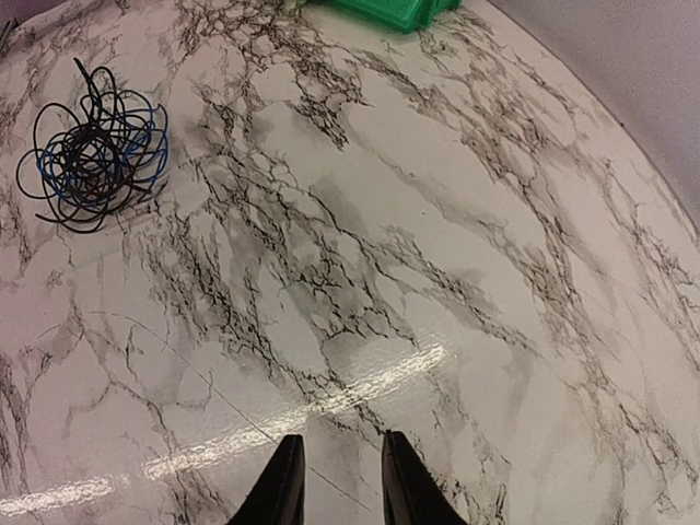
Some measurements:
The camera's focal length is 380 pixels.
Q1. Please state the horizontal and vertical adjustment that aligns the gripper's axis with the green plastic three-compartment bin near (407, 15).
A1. 6.6 cm right and 16.5 cm up

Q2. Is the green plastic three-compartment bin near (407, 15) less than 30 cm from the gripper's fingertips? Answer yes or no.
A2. no

